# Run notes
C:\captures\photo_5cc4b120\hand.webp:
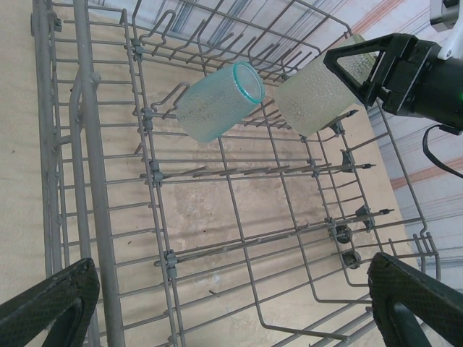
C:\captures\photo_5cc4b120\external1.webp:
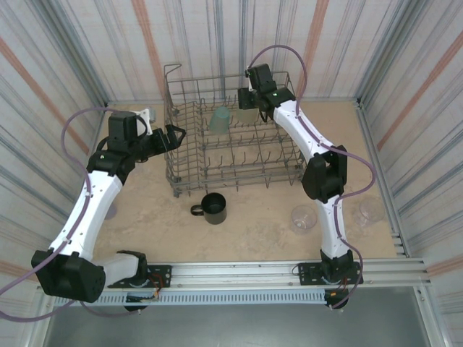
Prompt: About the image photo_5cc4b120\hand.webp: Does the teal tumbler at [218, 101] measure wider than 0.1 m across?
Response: no

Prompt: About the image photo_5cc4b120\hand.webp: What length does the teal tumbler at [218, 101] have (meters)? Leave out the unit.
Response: 0.119

